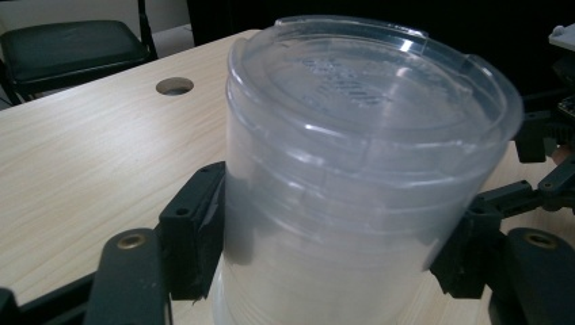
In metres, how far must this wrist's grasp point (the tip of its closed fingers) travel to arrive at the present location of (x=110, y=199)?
0.221

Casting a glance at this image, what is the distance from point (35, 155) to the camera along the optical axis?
0.290 meters

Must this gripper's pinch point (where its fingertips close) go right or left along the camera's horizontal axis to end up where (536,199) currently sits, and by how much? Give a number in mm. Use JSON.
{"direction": "right", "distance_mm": 150}

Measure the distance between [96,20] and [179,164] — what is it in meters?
1.200

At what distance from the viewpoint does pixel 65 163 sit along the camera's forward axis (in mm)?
285

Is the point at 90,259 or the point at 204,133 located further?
the point at 204,133

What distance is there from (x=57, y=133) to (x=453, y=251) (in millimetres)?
381

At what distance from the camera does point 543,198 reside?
18.4cm

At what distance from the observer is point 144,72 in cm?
42.6

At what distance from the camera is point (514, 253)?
6.3 centimetres

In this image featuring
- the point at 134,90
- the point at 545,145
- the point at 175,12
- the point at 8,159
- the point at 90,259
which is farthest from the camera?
the point at 175,12

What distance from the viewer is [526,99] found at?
0.237 m

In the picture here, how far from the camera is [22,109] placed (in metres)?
0.341

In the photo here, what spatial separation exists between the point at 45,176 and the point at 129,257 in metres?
0.284

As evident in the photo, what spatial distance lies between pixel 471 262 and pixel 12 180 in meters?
0.352

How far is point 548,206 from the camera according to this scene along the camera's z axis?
0.607 feet

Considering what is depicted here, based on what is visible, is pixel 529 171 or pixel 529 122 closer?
pixel 529 122

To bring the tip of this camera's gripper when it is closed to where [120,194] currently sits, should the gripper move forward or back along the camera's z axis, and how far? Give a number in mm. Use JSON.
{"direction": "forward", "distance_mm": 150}

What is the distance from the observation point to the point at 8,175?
26.9 cm

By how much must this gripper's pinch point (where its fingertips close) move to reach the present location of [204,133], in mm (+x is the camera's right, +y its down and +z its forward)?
(-104, -41, 221)

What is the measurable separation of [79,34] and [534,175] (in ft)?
4.394

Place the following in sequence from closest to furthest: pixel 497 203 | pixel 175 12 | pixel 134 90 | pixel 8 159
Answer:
1. pixel 497 203
2. pixel 8 159
3. pixel 134 90
4. pixel 175 12

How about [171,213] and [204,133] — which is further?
[204,133]

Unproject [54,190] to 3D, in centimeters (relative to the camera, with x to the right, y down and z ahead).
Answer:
(-20.8, 2.5, 26.1)

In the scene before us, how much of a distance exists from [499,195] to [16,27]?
1.624 meters

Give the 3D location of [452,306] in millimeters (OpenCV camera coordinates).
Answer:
(121, 106, 214)

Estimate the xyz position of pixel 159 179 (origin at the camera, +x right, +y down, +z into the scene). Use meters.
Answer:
(-0.122, 0.016, 0.279)
